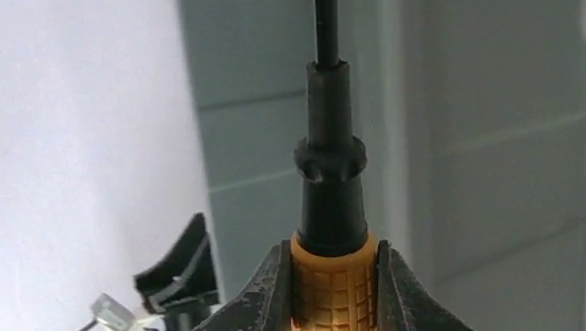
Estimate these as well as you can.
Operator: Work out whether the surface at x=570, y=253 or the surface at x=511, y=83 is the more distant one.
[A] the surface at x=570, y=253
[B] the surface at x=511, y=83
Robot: [A]
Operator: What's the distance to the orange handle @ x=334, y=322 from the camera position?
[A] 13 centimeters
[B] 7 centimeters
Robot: [A]
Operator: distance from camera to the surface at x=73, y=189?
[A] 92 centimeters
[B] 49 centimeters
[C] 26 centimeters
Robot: [A]
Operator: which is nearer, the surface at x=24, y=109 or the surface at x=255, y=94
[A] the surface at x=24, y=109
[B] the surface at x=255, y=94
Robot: [B]
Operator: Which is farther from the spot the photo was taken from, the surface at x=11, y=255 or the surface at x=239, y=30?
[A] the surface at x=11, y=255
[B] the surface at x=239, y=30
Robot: [A]
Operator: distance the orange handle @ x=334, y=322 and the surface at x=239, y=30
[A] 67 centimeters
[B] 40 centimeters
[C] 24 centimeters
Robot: [B]
